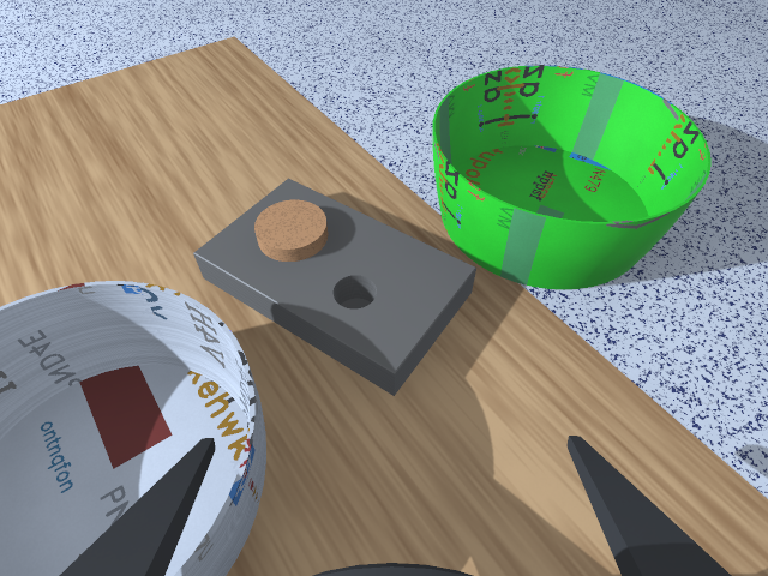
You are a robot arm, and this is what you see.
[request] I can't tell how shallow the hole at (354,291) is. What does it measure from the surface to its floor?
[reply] 1.7 cm.
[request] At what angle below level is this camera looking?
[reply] 50 deg.
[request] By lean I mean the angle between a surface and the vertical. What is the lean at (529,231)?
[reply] 6 deg.
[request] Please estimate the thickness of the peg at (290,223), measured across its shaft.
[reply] 3.4 cm.
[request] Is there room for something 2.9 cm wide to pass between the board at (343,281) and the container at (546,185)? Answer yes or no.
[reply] No.
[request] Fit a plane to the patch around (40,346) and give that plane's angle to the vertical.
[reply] 6 deg.
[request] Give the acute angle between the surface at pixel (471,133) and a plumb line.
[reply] 10 deg.
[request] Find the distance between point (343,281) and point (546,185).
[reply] 13.9 cm.
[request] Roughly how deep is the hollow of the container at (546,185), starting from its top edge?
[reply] 4.7 cm.
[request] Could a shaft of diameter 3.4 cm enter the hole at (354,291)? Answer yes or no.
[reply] No.
